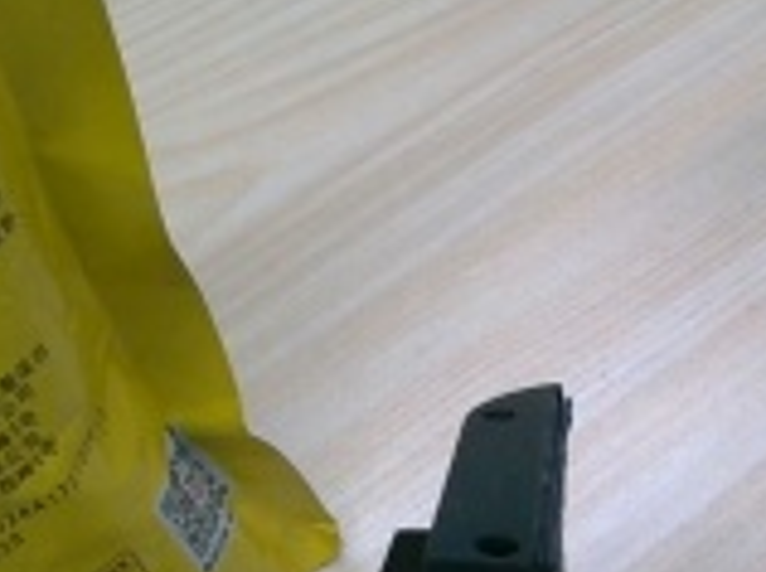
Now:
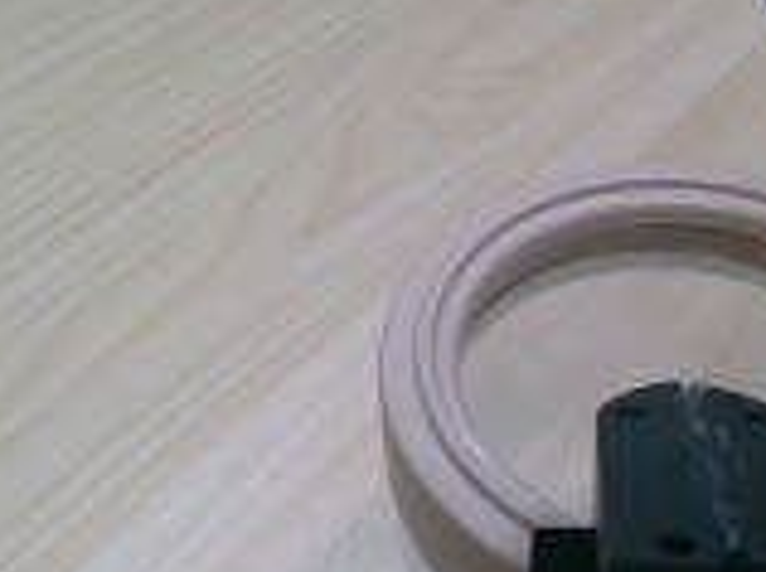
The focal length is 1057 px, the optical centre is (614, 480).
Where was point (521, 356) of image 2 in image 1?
out of view
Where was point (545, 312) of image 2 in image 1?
out of view
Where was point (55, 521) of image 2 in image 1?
[627, 19]
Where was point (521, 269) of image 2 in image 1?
out of view
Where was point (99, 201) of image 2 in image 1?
out of view
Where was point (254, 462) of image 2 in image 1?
out of view
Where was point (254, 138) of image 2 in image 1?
out of view
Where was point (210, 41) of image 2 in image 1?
out of view
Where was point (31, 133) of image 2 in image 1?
out of view
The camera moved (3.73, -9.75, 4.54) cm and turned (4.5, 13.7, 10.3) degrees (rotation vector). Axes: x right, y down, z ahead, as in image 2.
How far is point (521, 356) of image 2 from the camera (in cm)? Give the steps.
Match in image 1: out of view, so can't triangulate
Depth by eye ≈ 14.5 cm
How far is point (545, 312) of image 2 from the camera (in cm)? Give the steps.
Match in image 1: out of view, so can't triangulate
Depth by eye ≈ 14.9 cm
